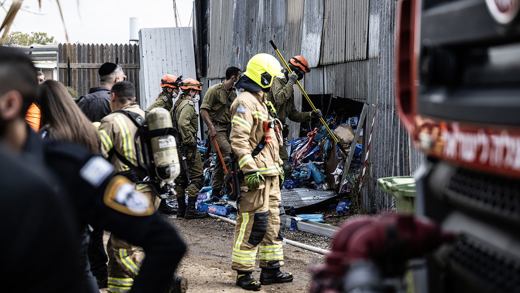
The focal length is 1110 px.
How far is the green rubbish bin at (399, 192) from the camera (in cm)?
583.2
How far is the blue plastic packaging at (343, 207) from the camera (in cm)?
1714.1
